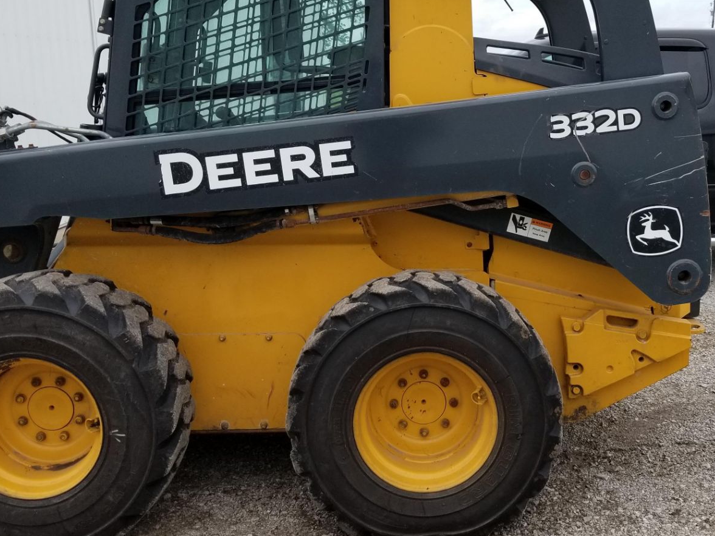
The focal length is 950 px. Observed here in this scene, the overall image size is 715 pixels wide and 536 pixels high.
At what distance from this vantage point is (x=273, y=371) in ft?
12.5

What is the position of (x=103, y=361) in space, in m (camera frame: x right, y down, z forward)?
(-0.88, 0.32, 3.43)

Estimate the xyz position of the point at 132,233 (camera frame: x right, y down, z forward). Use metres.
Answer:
(-0.86, -0.14, 3.75)

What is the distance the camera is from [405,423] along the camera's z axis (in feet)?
11.9

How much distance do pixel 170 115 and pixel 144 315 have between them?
2.49 ft

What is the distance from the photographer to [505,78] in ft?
11.9

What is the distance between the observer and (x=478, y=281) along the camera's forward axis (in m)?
3.82

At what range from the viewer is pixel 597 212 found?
343cm

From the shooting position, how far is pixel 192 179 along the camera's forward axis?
342cm

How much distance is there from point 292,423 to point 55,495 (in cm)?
89

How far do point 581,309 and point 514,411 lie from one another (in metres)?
0.62

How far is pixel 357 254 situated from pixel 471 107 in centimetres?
76

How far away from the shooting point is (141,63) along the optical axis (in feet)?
12.0

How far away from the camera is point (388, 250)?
12.5 feet

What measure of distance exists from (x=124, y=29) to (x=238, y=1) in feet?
1.44

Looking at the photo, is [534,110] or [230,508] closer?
[534,110]

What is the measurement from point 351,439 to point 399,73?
137 centimetres

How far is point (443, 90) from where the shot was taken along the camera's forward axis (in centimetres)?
357

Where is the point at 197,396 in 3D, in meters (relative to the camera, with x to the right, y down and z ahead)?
(-0.62, 0.50, 3.84)
